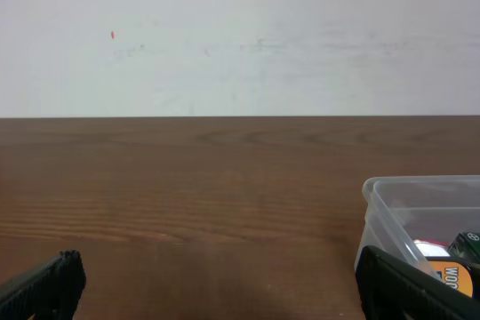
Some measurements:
[request] What is the separation between the fingertips and the container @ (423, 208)?
A) 70 millimeters
B) 167 millimeters
C) 108 millimeters
D) 258 millimeters
[reply] D)
